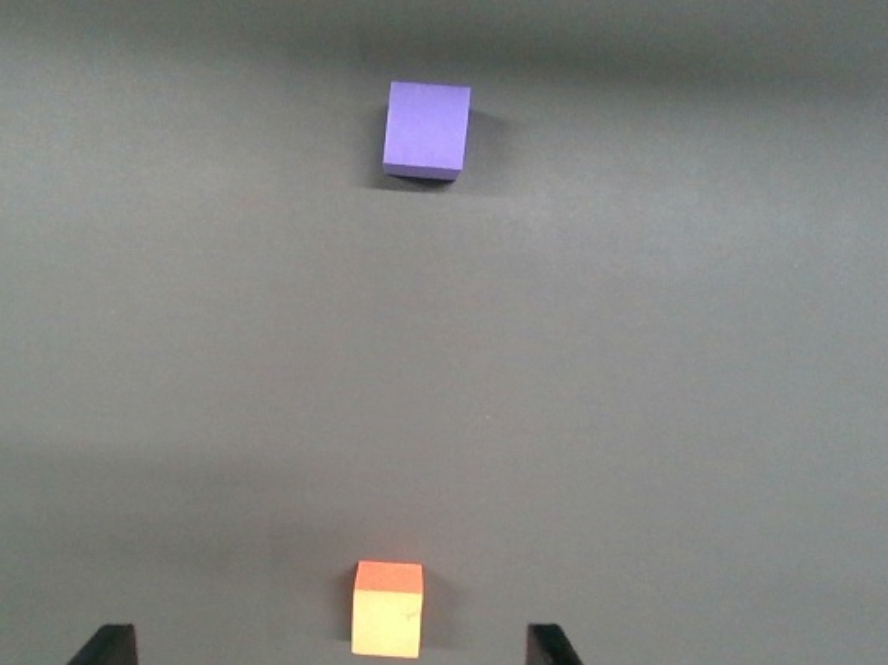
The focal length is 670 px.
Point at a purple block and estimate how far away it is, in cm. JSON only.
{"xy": [429, 115], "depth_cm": 49.9}
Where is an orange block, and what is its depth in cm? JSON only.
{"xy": [386, 616], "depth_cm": 57.9}
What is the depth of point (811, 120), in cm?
53.4
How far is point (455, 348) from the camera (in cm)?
58.8
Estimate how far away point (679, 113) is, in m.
0.539
